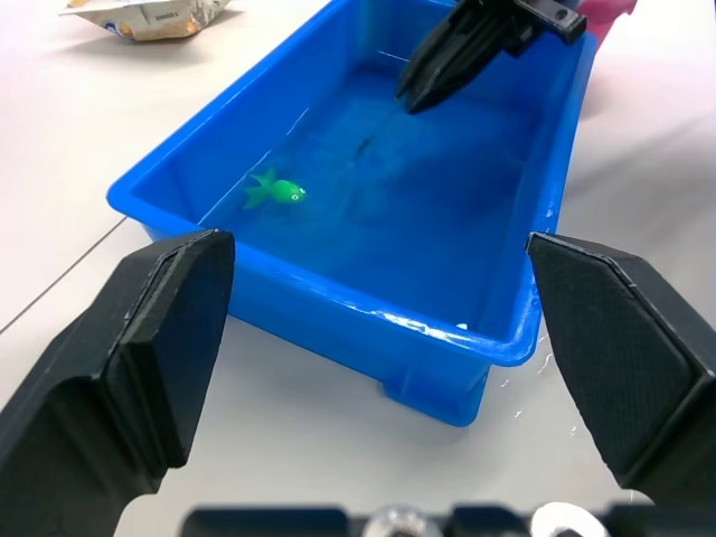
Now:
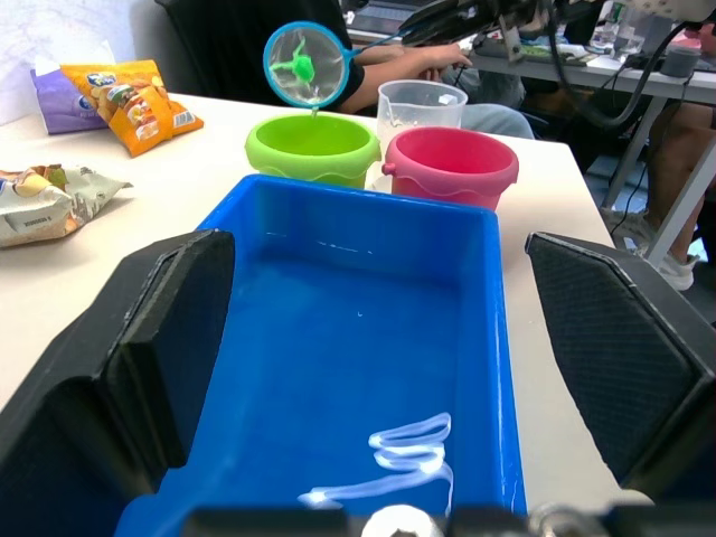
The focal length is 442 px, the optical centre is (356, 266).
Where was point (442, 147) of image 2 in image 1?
out of view
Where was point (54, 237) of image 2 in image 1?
[178, 36]
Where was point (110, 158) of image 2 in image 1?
out of view
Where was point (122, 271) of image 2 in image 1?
on the gripper
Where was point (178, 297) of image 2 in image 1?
on the gripper
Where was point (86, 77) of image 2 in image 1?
out of view
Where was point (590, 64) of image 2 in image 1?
out of view
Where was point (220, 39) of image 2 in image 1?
out of view
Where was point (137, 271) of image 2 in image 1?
on the gripper
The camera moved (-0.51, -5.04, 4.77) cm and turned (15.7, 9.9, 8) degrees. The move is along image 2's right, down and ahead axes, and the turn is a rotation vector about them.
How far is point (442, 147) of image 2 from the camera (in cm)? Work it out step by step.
Match in image 1: out of view, so can't triangulate
Estimated depth ≈ 42.7 cm
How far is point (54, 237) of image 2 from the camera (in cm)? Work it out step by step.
Match in image 1: (178, 36)
Lens distortion: small
Without the rotation = (178, 36) rotated by (-15.7, -9.9, -8) degrees = (81, 191)
Parallax in y = 191 - 237 = -46 px
Pixels from centre = 191 - 266 = -75 px
Depth = (focal length · move down - pixels from centre · move ahead) / parallax = (442 · (-5.04) - (-75) · 4.77) / (-46) = (-2227.68 - (-357.75)) / (-46) = -1869.93 / (-46) = 40.7 cm
